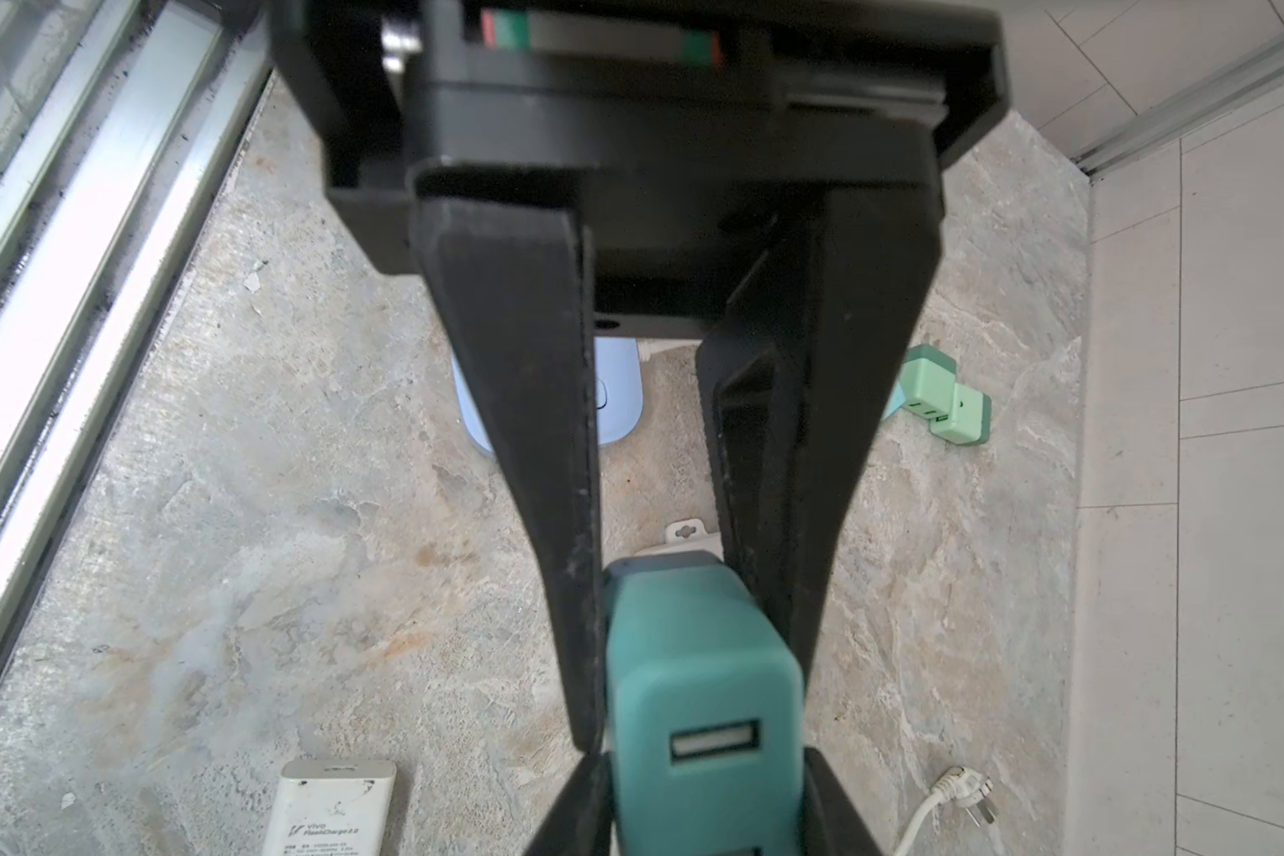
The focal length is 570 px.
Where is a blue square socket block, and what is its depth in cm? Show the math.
Position in the image: (703, 673)
Edges: (613, 741), (802, 739)
Apparent size = sqrt((802 - 613)**2 + (741 - 739)**2) = 189 px
Physical size ~ 2.6 cm
Depth = focal length * physical size / apparent size = 570 * 2.6 / 189 = 7.8 cm
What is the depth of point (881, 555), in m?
0.460
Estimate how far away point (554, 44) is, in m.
0.069
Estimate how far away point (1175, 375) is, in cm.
54.9
